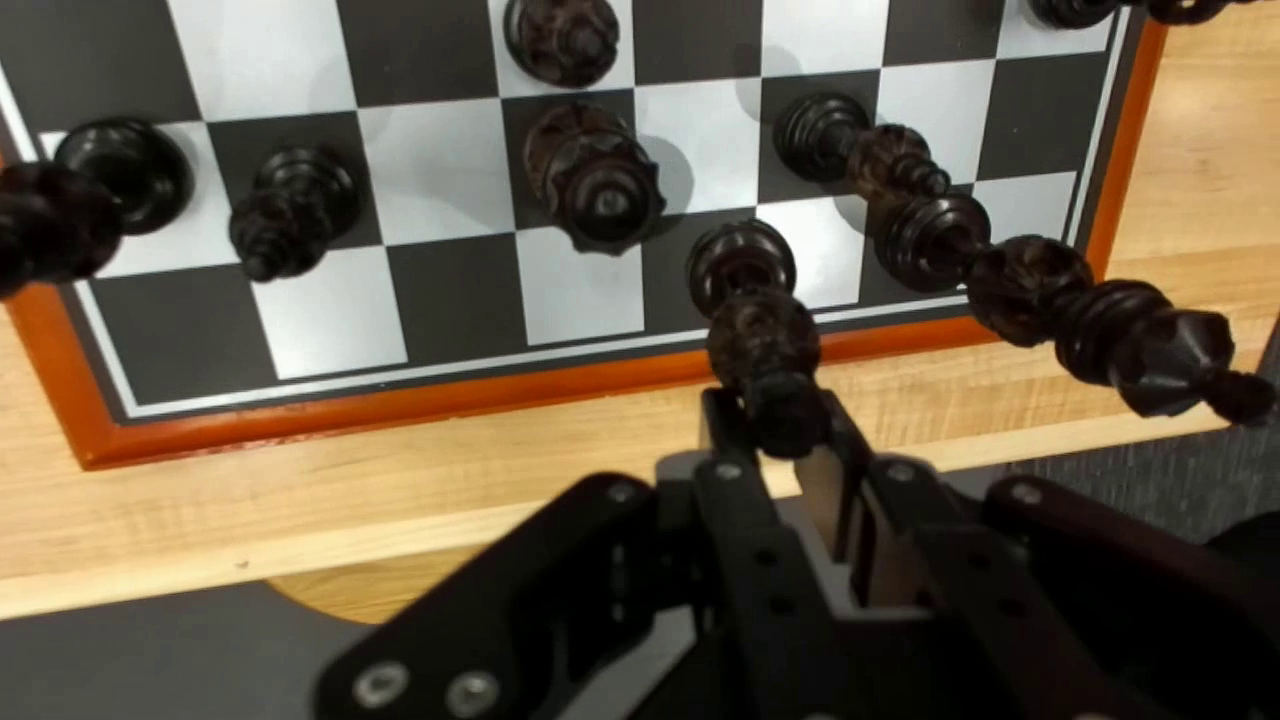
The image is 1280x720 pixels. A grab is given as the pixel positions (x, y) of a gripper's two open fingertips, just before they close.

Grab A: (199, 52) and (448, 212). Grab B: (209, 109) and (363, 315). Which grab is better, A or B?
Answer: B

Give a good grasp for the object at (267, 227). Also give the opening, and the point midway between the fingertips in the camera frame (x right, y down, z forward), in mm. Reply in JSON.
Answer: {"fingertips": [[262, 141], [309, 293]], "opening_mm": 38, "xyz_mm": [-86, -34, 177]}

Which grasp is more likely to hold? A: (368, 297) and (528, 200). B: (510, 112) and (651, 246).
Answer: B

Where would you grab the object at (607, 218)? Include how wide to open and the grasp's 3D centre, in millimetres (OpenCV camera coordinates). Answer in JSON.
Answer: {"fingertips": [[513, 227], [673, 122]], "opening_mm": 48, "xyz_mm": [-12, -47, 185]}

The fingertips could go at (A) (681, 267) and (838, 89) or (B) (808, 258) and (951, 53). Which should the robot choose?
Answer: B

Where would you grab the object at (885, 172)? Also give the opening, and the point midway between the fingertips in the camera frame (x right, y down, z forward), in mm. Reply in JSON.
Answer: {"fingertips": [[788, 237], [958, 69]], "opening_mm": 61, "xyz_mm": [62, -56, 200]}

